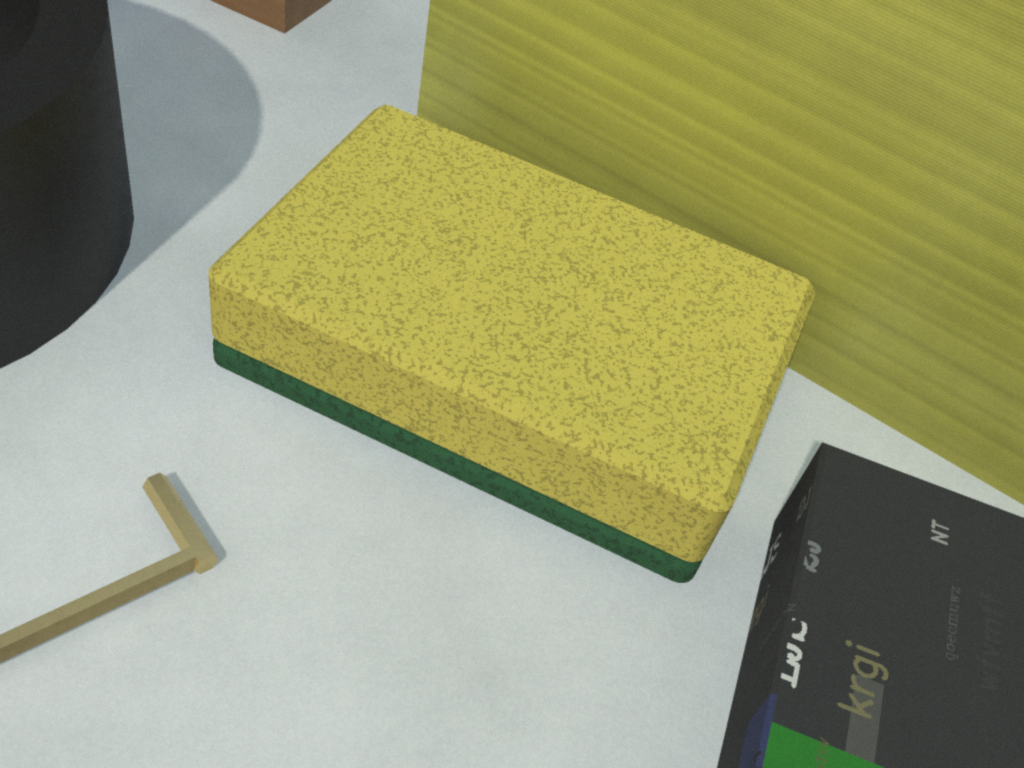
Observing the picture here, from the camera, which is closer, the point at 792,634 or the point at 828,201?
the point at 792,634

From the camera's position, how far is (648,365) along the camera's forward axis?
0.628ft

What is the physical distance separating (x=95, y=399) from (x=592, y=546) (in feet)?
0.309

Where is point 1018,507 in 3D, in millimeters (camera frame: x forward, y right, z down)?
(218, 101, 25)

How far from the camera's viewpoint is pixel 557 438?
0.180 meters

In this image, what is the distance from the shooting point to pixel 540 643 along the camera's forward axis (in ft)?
0.592

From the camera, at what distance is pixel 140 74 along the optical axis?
0.264 metres

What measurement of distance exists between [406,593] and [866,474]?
7.9 cm

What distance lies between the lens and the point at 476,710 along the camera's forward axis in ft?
0.561

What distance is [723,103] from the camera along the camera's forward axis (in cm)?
20.6

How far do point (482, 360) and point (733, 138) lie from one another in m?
0.069

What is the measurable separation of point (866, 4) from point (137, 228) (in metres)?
0.149

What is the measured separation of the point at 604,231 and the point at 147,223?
0.097 m

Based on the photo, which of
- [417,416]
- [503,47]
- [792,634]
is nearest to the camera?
[792,634]

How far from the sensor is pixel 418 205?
0.210 m

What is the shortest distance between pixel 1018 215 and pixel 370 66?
165mm

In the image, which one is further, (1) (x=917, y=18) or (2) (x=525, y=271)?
(2) (x=525, y=271)

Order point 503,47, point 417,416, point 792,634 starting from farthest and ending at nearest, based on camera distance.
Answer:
1. point 503,47
2. point 417,416
3. point 792,634

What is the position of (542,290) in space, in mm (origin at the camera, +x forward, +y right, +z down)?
(200, 6, -17)

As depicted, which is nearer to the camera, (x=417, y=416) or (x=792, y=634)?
(x=792, y=634)

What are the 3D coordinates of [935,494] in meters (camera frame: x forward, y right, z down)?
(0.181, 0.071, 0.018)

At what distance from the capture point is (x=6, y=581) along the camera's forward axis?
17.2cm

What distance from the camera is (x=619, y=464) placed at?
17.8 cm
